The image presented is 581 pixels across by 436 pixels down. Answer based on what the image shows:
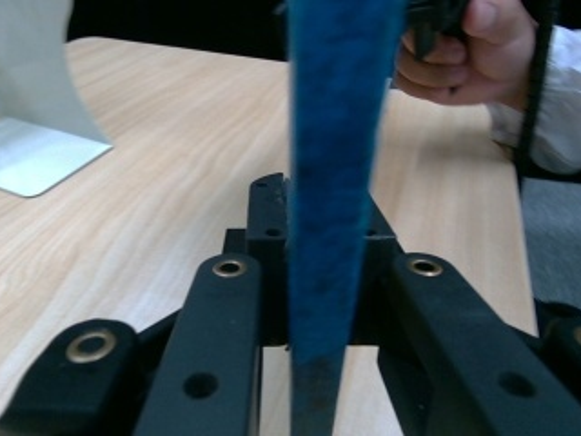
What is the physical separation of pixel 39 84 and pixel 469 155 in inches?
14.82

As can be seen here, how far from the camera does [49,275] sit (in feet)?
0.731

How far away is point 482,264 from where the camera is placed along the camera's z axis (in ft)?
0.814

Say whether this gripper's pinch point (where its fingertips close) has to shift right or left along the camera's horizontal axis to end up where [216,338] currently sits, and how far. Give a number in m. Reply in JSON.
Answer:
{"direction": "left", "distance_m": 0.017}

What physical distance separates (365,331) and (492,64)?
235 millimetres

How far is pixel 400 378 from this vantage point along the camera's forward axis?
0.078 metres

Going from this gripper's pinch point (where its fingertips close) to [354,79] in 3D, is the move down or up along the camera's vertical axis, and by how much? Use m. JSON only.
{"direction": "up", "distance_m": 0.017}

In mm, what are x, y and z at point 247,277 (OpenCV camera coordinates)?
(-8, 11, 75)

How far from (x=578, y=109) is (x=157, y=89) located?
0.396 metres

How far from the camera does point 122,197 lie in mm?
285

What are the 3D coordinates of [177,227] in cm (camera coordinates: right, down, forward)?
(-7.7, 0.7, 26.3)

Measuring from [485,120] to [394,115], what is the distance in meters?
0.092

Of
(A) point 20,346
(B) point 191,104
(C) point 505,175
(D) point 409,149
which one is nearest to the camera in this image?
(A) point 20,346

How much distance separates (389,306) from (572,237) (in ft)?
3.899

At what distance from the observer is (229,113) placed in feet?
1.320

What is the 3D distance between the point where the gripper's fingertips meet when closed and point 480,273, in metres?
0.172

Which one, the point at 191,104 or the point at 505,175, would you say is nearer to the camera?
the point at 505,175

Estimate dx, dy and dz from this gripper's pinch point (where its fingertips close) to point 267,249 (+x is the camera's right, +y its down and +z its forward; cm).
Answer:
(-1.1, 0.5, -2.4)

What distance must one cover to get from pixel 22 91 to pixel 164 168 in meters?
0.154

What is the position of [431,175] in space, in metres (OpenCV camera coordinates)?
(0.114, -0.035, 0.325)

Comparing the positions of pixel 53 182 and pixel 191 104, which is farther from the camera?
pixel 191 104

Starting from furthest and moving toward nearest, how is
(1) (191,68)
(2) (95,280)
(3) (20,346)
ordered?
(1) (191,68)
(2) (95,280)
(3) (20,346)

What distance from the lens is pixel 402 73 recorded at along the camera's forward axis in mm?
261

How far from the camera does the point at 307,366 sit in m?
0.079

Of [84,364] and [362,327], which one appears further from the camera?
[362,327]

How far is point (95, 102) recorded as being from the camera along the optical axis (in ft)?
1.351

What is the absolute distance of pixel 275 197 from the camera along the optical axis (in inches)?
4.21
